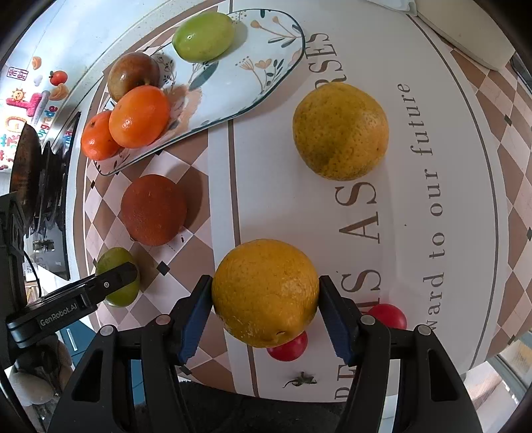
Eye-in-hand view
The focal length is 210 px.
Q1. Please work out how wide the yellow fruit seen at 265,284 is.
1. 2.0cm 2. 5.4cm 3. 8.9cm 4. 3.3cm
A1. 2

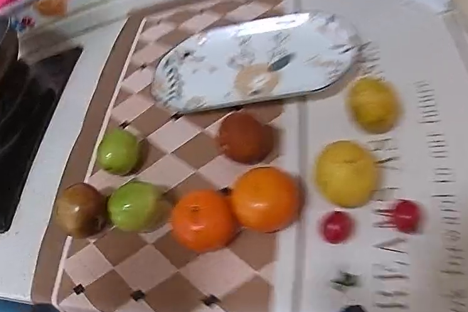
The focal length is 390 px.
Q2. Please work out how wide the green fruit seen at 117,149 is.
1. 5.2cm 2. 11.4cm
A2. 1

